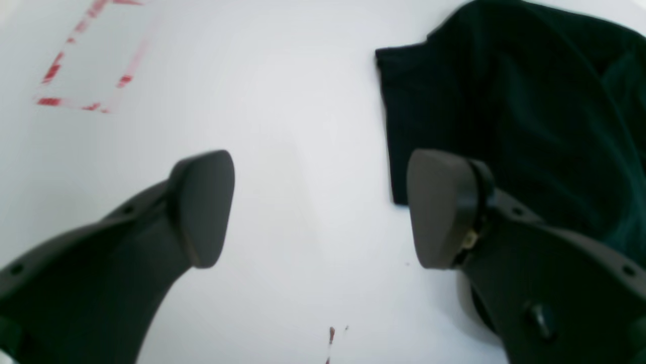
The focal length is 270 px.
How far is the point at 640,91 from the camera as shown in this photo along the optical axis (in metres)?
0.291

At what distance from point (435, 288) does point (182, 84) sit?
0.312 metres

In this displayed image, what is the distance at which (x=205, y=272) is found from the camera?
20.7 cm

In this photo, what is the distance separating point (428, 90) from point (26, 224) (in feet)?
1.239

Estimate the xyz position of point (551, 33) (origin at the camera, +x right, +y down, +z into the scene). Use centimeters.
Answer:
(22.5, -15.3, 27.1)

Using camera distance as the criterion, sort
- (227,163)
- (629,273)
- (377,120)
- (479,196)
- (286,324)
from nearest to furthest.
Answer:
(629,273), (479,196), (227,163), (286,324), (377,120)

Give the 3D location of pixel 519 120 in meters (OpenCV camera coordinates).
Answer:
(0.177, -0.060, 0.253)

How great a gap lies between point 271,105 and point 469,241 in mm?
246

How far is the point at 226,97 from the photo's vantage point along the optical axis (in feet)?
0.929

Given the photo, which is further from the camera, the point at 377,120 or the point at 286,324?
the point at 377,120

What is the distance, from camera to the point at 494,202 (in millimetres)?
71

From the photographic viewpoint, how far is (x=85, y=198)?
22.6 cm

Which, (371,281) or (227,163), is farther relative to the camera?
(371,281)

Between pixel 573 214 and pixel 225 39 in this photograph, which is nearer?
pixel 573 214

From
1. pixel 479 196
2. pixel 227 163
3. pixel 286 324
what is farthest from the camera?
pixel 286 324

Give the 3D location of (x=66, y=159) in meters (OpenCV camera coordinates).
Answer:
(-0.234, -0.023, 0.242)

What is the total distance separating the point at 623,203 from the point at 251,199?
1.006 feet

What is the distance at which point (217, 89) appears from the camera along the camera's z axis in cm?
28.8

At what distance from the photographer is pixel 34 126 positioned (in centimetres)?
25.5

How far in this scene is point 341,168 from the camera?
0.253m

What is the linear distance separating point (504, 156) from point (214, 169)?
25.9 cm

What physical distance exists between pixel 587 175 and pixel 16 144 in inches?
20.04

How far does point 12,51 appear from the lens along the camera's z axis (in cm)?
29.8
